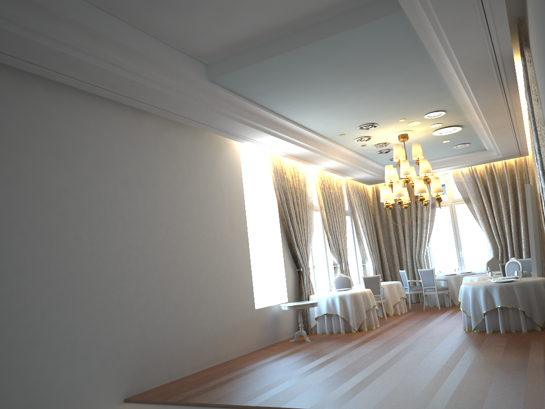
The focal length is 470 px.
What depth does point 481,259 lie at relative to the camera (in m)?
20.7

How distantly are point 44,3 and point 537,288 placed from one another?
850cm

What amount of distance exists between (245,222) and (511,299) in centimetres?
504

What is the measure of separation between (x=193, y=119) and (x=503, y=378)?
568 cm

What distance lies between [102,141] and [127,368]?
3.13 metres

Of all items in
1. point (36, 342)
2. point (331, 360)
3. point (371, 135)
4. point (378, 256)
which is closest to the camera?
point (36, 342)

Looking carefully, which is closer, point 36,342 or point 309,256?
point 36,342

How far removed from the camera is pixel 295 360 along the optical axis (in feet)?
25.0

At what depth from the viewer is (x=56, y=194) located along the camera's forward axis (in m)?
5.84

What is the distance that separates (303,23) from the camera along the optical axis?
6.08m

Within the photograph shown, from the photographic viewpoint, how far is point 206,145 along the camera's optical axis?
8.77 meters

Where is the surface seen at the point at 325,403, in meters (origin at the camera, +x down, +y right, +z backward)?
(2.13, 0.57, -5.05)

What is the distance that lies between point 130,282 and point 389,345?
445 centimetres

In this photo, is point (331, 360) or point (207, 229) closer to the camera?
point (331, 360)

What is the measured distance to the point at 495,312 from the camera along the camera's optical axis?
8.39 m

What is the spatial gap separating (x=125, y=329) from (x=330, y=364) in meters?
3.01

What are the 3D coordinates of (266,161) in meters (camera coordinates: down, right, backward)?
(-1.01, -0.14, -11.04)

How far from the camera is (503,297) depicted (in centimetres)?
822

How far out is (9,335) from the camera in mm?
5067

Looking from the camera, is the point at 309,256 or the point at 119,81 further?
the point at 309,256

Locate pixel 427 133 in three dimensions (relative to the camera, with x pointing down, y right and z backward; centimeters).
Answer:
(-169, 368, -1123)

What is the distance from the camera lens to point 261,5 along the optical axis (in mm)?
5562

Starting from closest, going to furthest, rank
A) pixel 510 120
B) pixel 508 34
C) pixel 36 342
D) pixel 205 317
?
1. pixel 36 342
2. pixel 508 34
3. pixel 205 317
4. pixel 510 120
